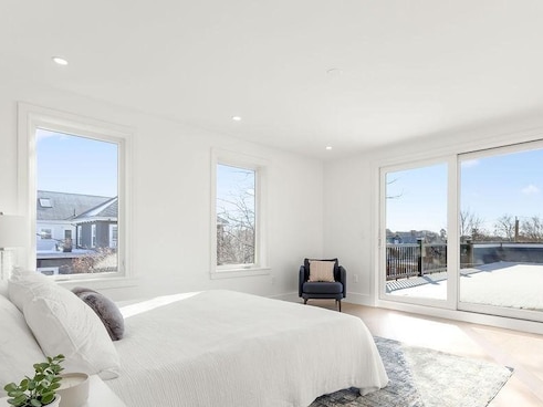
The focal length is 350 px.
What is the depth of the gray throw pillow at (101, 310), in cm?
186.3
